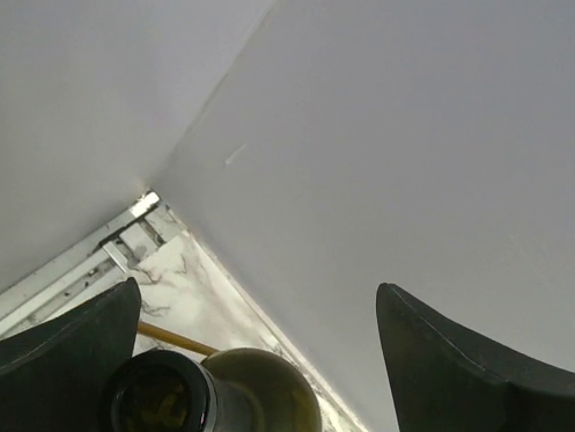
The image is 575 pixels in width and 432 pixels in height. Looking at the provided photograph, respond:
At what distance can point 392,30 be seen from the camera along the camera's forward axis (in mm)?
227

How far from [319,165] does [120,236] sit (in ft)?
0.66

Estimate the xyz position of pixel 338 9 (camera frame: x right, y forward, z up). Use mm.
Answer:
(26, 236, 105)

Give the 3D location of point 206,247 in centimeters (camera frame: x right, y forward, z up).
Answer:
(-7.6, 42.1, -2.9)

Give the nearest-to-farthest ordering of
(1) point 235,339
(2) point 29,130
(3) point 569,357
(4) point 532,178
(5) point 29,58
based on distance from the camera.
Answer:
(5) point 29,58 → (2) point 29,130 → (4) point 532,178 → (3) point 569,357 → (1) point 235,339

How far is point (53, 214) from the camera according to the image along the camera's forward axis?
0.945 feet

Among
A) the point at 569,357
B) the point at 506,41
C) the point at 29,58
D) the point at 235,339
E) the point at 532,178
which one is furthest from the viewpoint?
the point at 235,339

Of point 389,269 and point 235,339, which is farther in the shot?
point 235,339

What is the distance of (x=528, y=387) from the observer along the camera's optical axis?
6.6 cm

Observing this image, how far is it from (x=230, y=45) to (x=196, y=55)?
0.107 feet

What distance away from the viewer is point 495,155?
0.760 feet

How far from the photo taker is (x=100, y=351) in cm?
11.3

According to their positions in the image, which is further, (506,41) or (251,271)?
(251,271)

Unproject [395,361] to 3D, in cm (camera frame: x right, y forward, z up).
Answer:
(3.1, 12.7, -4.1)

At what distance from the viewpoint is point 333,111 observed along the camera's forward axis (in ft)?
0.89

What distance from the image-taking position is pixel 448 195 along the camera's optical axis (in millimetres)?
259

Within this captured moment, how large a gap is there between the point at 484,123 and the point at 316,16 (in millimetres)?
103

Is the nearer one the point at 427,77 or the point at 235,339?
the point at 427,77

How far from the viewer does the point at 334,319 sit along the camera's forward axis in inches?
15.02

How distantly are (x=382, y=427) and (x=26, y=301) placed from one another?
0.34 metres

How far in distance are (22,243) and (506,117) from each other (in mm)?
290

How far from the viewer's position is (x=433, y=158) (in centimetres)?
25.2

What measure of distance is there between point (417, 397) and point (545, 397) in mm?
54
